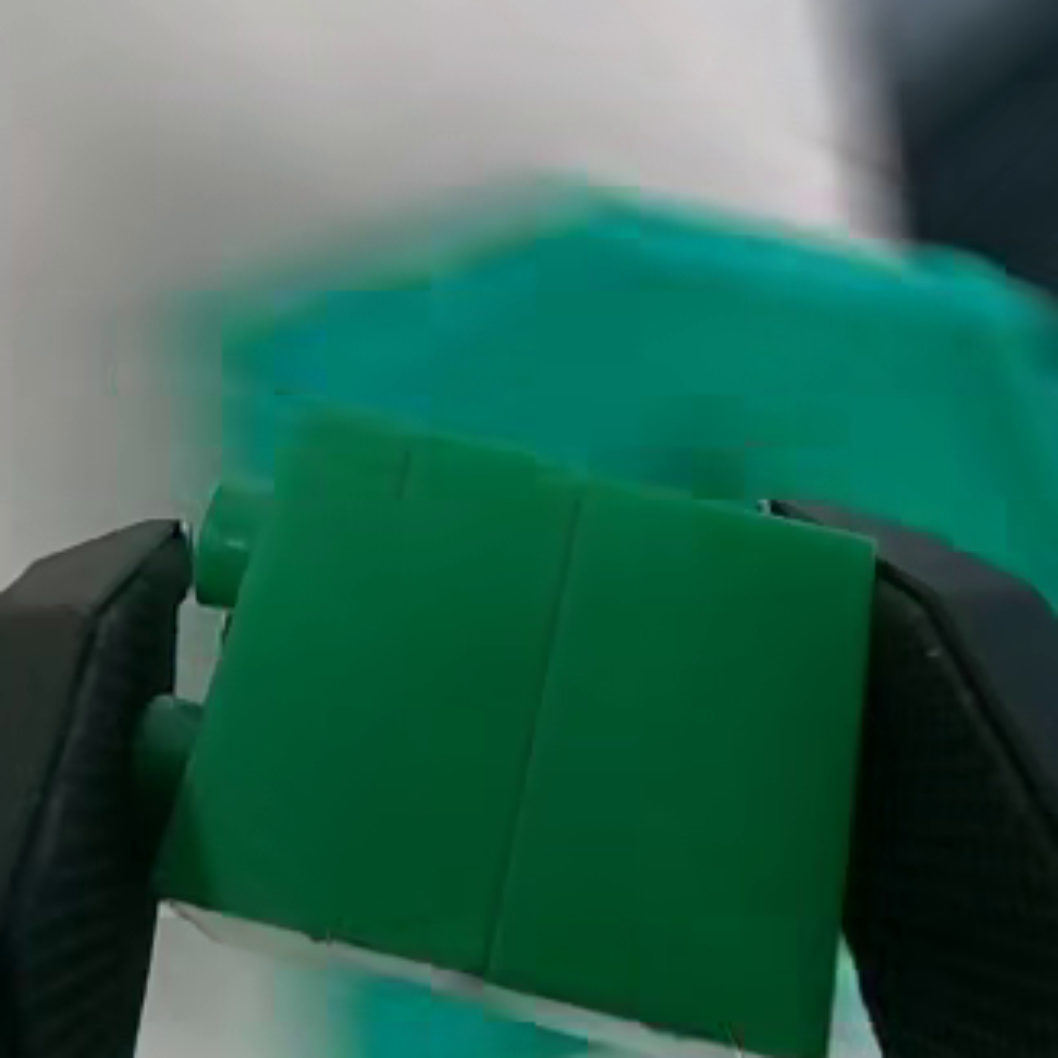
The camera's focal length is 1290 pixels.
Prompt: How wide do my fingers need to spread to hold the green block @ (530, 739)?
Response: The green block @ (530, 739): about 0.039 m.

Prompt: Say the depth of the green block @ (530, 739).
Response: The camera is 0.079 m from the green block @ (530, 739).

